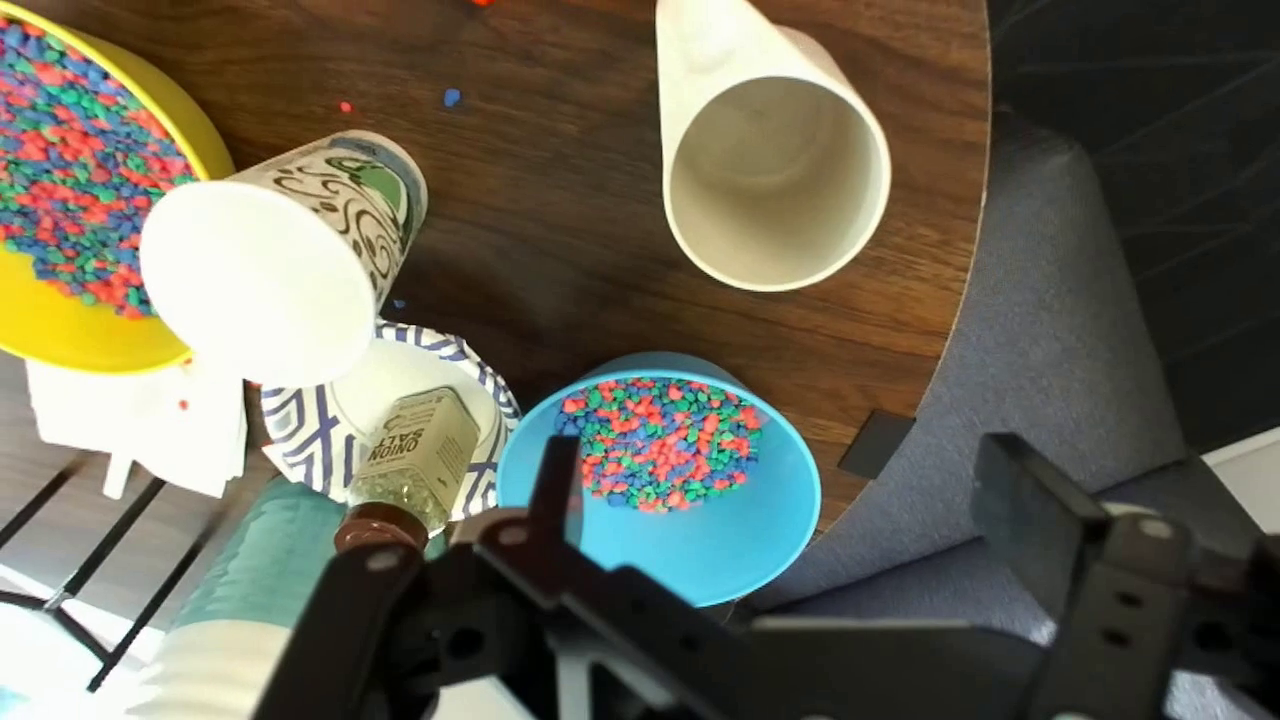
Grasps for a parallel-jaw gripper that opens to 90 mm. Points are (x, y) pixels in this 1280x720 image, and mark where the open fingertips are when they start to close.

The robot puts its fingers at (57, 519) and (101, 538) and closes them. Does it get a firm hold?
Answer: No

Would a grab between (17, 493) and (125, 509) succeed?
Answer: No

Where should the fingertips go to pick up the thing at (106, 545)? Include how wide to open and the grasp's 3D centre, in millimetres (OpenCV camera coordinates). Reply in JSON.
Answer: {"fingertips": [[76, 543], [120, 567]], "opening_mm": 31, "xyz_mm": [-377, 132, 508]}

